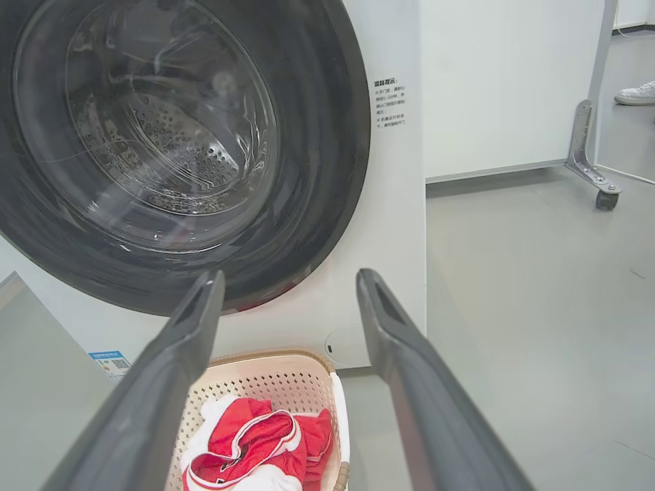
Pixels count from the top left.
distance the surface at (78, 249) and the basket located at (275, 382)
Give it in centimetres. My estimate is 33.8 centimetres.
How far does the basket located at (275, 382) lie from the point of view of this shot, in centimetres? It's roughly 49.9 centimetres from the lens.
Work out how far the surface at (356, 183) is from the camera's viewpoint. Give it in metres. That's 0.385 metres.
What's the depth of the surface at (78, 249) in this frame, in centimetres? The surface at (78, 249) sits about 43.4 centimetres away.
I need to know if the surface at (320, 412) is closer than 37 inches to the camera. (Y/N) Y
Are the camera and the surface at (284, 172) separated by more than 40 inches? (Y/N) N
